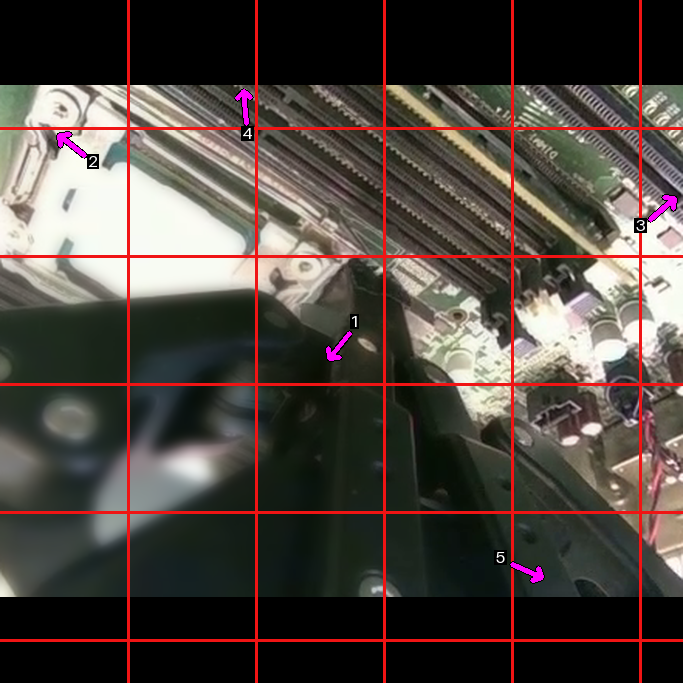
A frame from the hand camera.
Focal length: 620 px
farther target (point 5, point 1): point 1
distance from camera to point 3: 0.131m
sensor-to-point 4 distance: 0.135m
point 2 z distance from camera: 0.147m
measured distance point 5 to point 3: 0.093m
